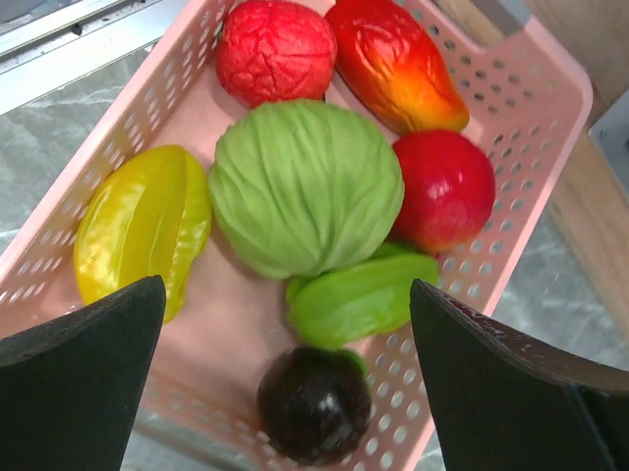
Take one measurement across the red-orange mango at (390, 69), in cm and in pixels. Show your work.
Actual span ≈ 5.6 cm
Edges: (352, 93), (433, 43)
Span in pixels = sqrt((433 - 352)^2 + (93 - 43)^2) = 95 px
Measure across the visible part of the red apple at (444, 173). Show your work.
Actual span ≈ 6.9 cm
Edges: (443, 250), (445, 131)
Span in pixels = sqrt((445 - 443)^2 + (250 - 131)^2) = 119 px
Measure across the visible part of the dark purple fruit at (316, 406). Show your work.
Actual span ≈ 6.2 cm
Edges: (257, 406), (371, 406)
Span in pixels = 371 - 257 = 114 px
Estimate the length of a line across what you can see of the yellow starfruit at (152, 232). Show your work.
Actual span ≈ 5.8 cm
Edges: (86, 207), (203, 252)
Span in pixels = sqrt((203 - 86)^2 + (252 - 207)^2) = 125 px
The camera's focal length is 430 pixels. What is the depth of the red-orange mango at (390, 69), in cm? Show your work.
Depth = focal length * actual span / span in pixels = 430 * 5.6 / 95 = 25.3 cm
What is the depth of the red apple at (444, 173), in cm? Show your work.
Depth = focal length * actual span / span in pixels = 430 * 6.9 / 119 = 24.9 cm
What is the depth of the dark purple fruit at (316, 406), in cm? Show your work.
Depth = focal length * actual span / span in pixels = 430 * 6.2 / 114 = 23.4 cm
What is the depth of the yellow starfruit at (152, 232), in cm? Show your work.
Depth = focal length * actual span / span in pixels = 430 * 5.8 / 125 = 20.0 cm
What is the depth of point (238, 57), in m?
0.22
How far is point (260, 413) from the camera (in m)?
0.24
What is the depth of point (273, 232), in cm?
19.2
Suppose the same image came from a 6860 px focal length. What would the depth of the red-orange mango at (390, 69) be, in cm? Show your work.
Depth = focal length * actual span / span in pixels = 6860 * 5.6 / 95 = 404.4 cm
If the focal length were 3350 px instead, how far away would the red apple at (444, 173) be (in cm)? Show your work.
Depth = focal length * actual span / span in pixels = 3350 * 6.9 / 119 = 194.2 cm
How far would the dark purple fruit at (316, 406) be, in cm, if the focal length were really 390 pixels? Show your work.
Depth = focal length * actual span / span in pixels = 390 * 6.2 / 114 = 21.2 cm
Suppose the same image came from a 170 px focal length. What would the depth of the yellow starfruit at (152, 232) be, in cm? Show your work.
Depth = focal length * actual span / span in pixels = 170 * 5.8 / 125 = 7.9 cm
